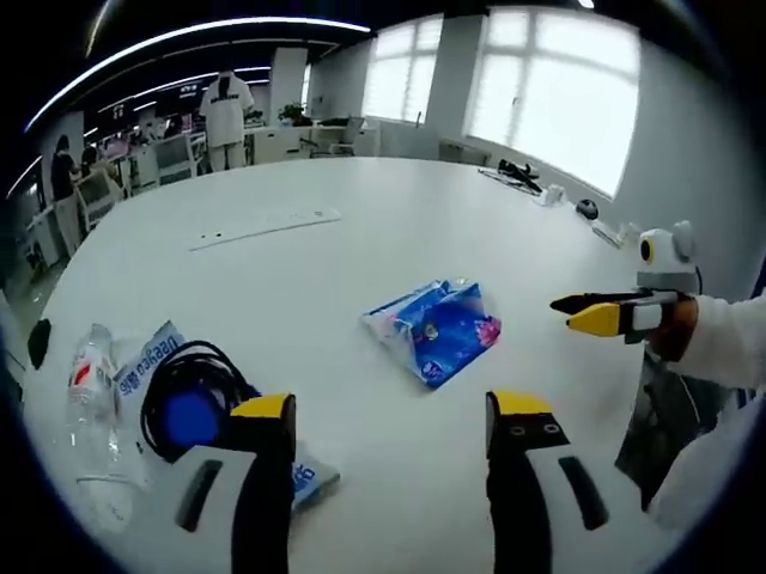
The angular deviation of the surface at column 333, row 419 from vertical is 90°.
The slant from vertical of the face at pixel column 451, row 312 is 59°.
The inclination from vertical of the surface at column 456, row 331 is 79°.
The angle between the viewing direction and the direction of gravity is 51°.
